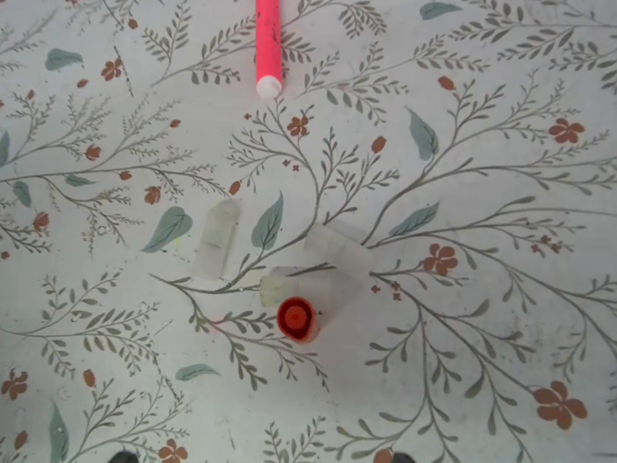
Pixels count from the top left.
Q1. The spot at [35, 397] is less than 400 millimeters from camera, true? Return JSON.
A1. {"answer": true}

Q2. Can you tell me which is farther away, the spot at [494, 285] or the lone pink pen located at [268, 18]? Return JSON.
A2. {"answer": "lone pink pen located at [268, 18]"}

Q3. Is the spot at [103, 175] further back in the scene than the spot at [275, 387]? Return JSON.
A3. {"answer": true}

Q4. Farther one, the spot at [370, 3] or the spot at [515, 262]? Return JSON.
A4. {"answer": "spot at [370, 3]"}

Q5. Distance, the lone pink pen located at [268, 18] to the spot at [358, 384]? [mm] A rough figure will do. Return JSON.
A5. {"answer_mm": 207}

Q6. distance camera the spot at [358, 384]
[mm] A rough figure will do. Return JSON.
A6. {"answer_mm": 182}

